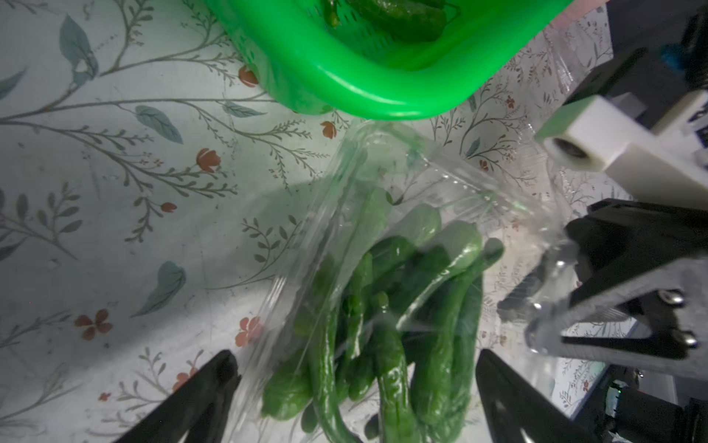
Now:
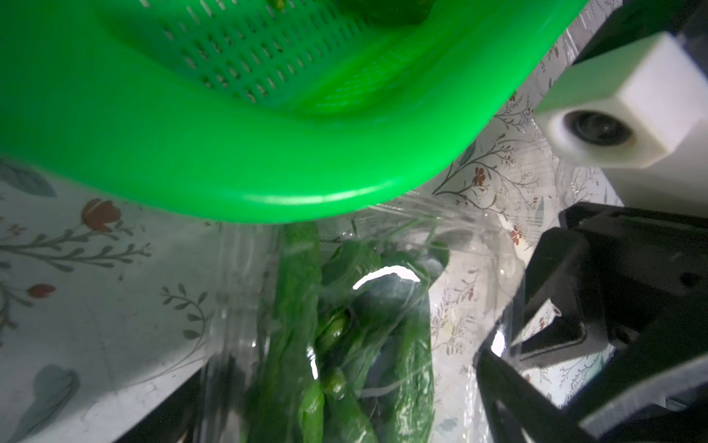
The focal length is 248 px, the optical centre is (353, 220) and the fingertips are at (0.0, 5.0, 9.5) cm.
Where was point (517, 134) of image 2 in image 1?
[516, 136]
